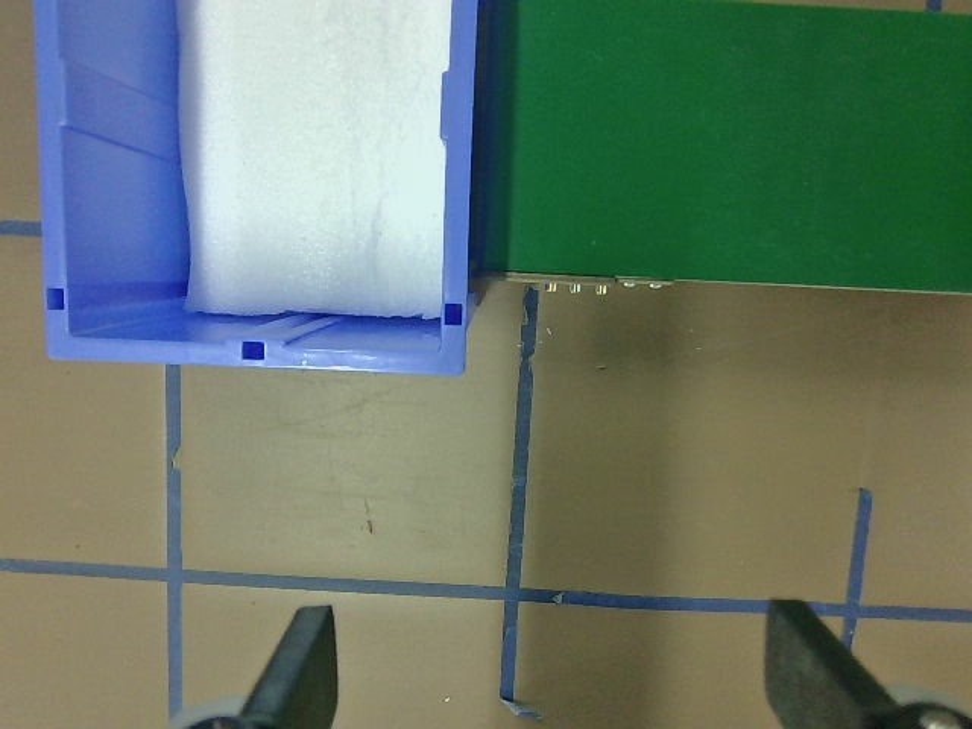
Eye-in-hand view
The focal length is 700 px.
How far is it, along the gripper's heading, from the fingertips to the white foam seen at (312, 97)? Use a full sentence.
Ignoring sideways offset, the white foam seen at (312, 97) is ahead of the fingertips along the gripper's pointing direction by 28.1 centimeters.
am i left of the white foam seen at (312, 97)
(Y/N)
N
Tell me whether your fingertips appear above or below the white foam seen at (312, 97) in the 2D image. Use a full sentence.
The fingertips appear below the white foam seen at (312, 97) in the 2D image.
